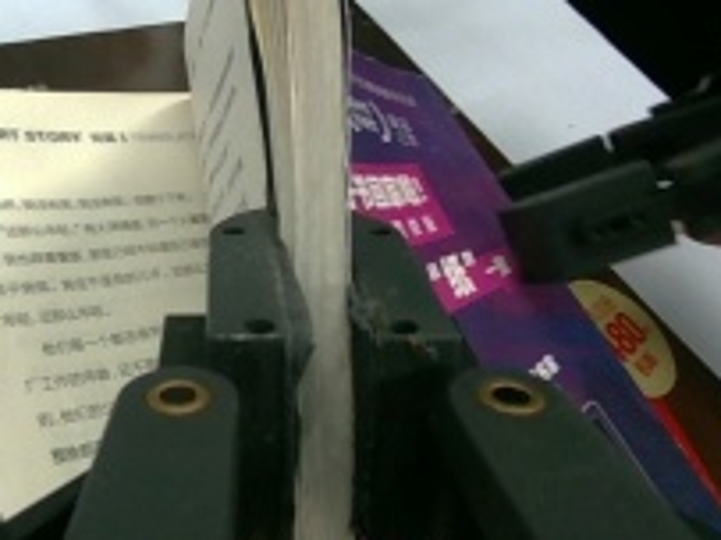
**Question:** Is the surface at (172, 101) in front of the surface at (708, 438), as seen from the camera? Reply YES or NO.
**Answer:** YES

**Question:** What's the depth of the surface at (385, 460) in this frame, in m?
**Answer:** Around 0.073 m

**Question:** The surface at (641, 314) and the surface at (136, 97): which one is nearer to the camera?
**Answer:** The surface at (136, 97)

